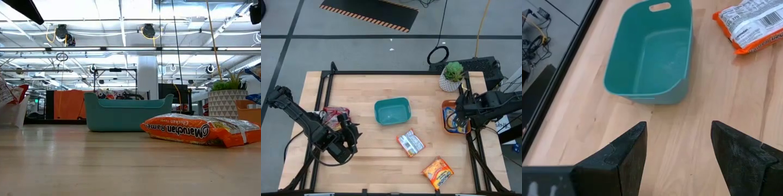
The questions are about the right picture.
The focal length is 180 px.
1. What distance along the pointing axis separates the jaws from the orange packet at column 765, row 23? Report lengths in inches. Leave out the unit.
8.7
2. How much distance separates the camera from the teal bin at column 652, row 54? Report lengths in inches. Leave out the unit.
15.6
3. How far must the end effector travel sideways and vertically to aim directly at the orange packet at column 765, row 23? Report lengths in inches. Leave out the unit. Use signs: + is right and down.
+6.2, -3.0
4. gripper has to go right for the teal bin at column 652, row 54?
No.
